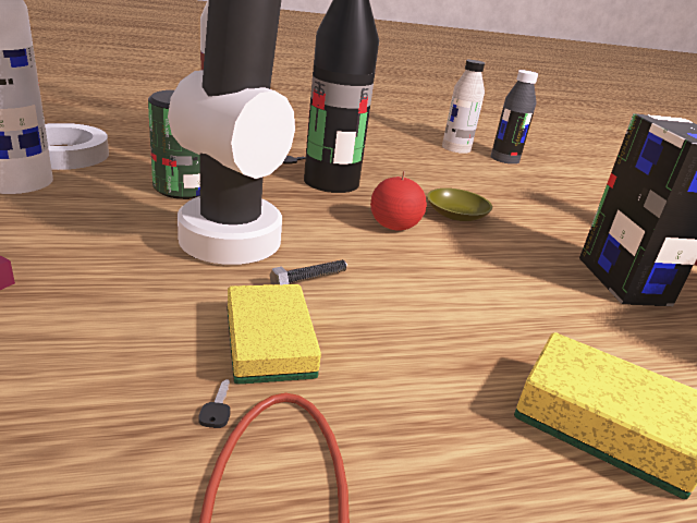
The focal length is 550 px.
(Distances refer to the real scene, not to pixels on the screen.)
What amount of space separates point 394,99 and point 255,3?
2.664 ft

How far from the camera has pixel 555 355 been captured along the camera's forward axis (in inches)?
16.04

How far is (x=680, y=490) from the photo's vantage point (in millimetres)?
350

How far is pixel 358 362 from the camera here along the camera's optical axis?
1.410ft

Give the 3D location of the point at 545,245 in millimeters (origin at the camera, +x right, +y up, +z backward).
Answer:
(233, 19, -656)

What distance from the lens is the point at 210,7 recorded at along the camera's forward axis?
0.46m

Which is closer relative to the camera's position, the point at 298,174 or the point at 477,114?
the point at 298,174

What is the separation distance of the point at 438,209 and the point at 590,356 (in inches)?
11.99

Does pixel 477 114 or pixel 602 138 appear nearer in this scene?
pixel 477 114

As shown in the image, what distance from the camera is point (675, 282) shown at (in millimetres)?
549

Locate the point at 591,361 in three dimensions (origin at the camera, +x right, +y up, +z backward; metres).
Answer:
(0.179, -0.073, -0.407)

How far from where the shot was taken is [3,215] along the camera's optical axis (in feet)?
1.85

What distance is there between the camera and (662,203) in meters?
0.51

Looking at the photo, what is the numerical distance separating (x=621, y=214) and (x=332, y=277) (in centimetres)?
30.2

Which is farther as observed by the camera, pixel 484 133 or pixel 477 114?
pixel 484 133

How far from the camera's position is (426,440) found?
1.208 ft

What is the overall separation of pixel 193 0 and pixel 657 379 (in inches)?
98.80

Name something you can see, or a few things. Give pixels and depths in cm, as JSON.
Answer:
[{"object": "bolt", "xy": [306, 272], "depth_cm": 51.2}, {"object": "sponge", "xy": [614, 413], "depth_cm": 36.0}, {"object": "bowl", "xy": [459, 204], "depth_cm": 72.5}]
